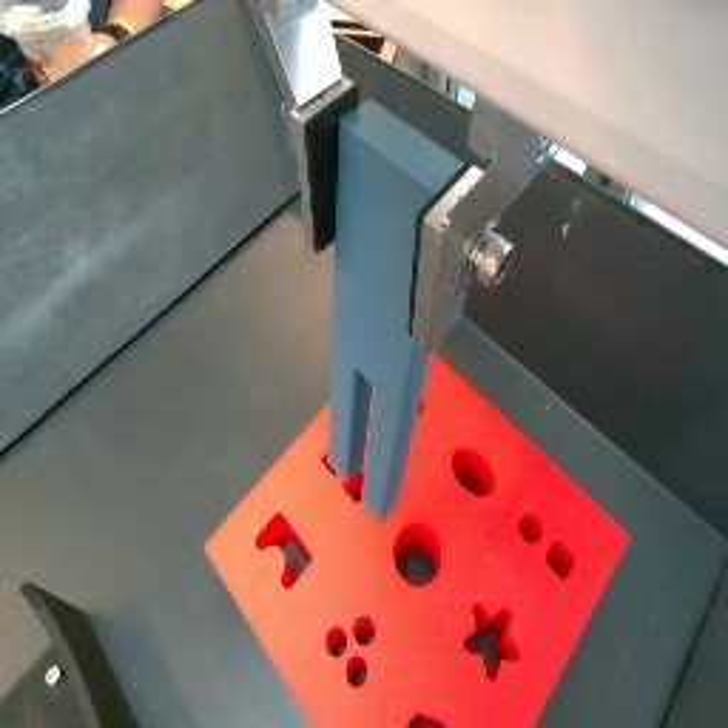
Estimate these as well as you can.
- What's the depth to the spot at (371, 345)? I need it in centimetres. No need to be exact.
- 16 cm
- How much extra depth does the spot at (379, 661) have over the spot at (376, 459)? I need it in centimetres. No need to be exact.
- 10 cm
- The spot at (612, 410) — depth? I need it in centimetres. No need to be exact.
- 40 cm
